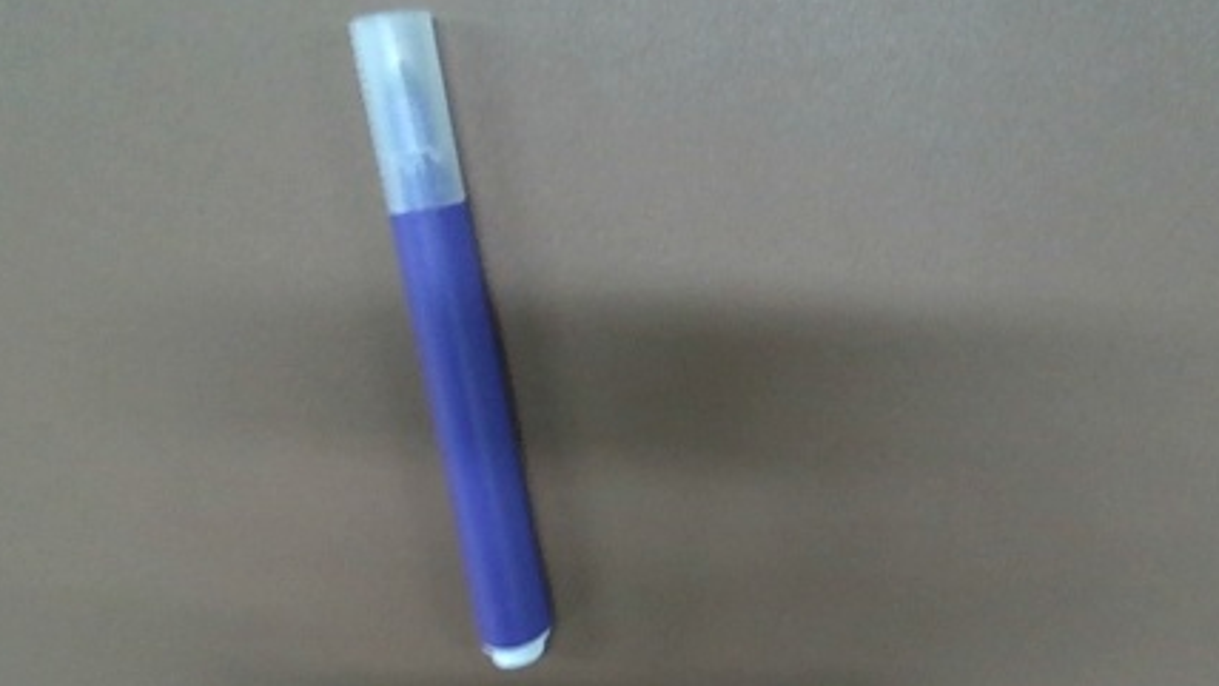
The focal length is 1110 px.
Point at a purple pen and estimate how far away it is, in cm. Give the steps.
Location: (465, 397)
Endpoints: (389, 13), (525, 665)
Size in the image = sqrt((525 - 389)^2 + (665 - 13)^2) = 666 px
Physical size ≈ 13.3 cm
Depth = focal length * physical size / size in the image = 1110 * 13.3 / 666 = 22.2 cm
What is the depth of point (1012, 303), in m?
0.21
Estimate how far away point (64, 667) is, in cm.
25.9
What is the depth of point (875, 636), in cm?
23.6
